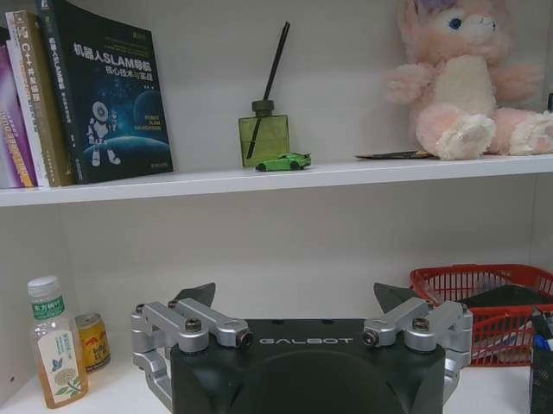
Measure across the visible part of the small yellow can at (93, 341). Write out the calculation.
Actual size: about 10.0 cm
Edge pixels: (88, 313), (98, 367)
Apparent size = sqrt((98 - 88)^2 + (367 - 313)^2) = 55 px
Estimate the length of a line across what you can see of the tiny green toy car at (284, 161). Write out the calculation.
Actual size: about 7.5 cm
Edge pixels: (257, 163), (310, 161)
Apparent size = sqrt((310 - 257)^2 + (163 - 161)^2) = 53 px
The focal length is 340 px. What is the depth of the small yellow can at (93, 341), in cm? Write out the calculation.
Distance from the camera = focal length * actual size / apparent size = 340 * 10.0 / 55 = 61.8 cm
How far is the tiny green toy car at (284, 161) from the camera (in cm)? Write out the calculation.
Distance from the camera = focal length * actual size / apparent size = 340 * 7.5 / 53 = 48.1 cm
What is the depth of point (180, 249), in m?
0.71
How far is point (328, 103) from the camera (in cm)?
63.8
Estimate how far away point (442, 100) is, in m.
0.52
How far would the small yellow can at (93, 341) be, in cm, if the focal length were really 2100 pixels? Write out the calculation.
Distance from the camera = focal length * actual size / apparent size = 2100 * 10.0 / 55 = 381.8 cm
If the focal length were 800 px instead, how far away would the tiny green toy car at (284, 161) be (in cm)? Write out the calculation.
Distance from the camera = focal length * actual size / apparent size = 800 * 7.5 / 53 = 113.2 cm
